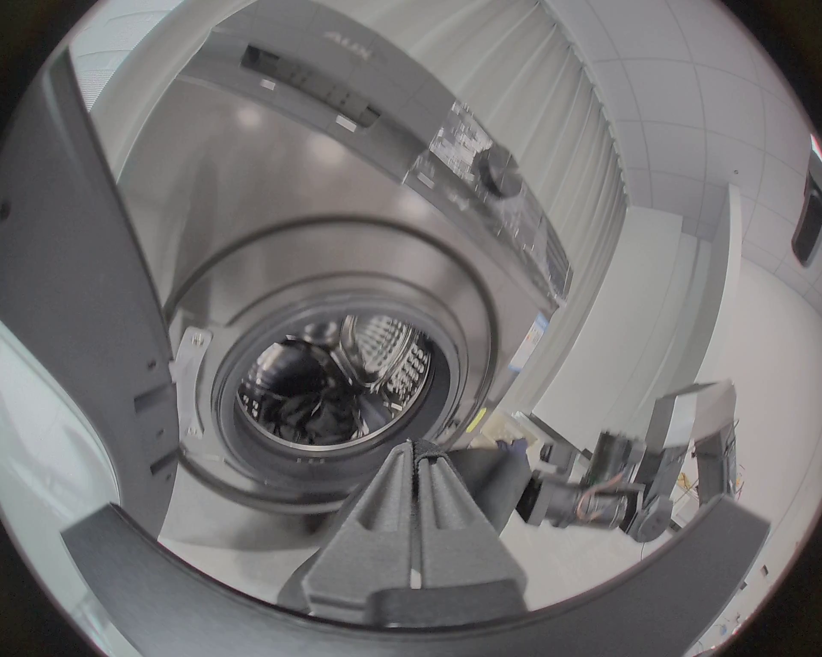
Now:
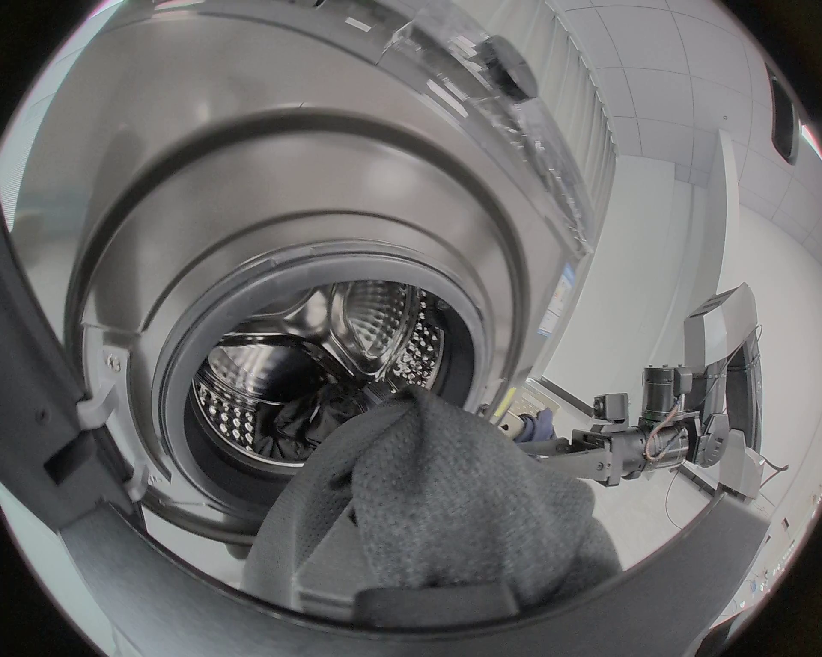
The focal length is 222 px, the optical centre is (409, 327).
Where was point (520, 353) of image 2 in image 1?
[491, 382]
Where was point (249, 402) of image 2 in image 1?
[257, 392]
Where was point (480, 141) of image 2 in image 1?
[466, 230]
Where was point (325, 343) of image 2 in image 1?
[332, 352]
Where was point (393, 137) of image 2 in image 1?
[406, 230]
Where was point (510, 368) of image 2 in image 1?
[482, 392]
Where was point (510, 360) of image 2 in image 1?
[483, 386]
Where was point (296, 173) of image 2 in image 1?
[343, 248]
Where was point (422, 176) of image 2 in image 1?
[423, 254]
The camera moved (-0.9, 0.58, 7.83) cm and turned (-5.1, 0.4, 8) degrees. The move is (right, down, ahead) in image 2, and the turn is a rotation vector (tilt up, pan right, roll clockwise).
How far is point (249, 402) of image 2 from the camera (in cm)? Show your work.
Match in image 1: (257, 392)
Lens distortion: too large to triangulate
Depth by eye ≈ 41.1 cm
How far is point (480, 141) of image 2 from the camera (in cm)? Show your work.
Match in image 1: (466, 230)
Lens distortion: too large to triangulate
Depth by eye ≈ 12.1 cm
